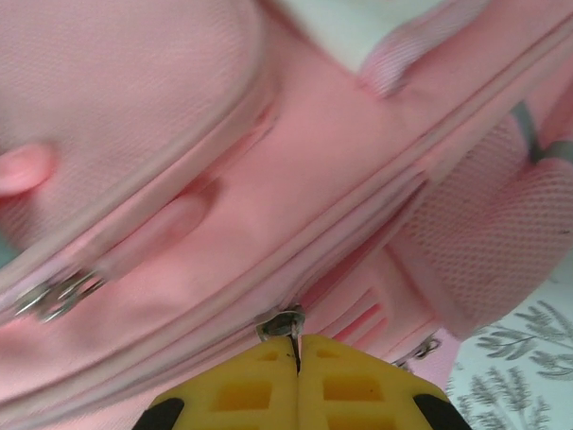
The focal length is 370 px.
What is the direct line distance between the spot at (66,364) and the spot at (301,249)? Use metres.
0.07 m
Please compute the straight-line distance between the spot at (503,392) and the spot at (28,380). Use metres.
0.20 m
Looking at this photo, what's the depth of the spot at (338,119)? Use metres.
0.11 m
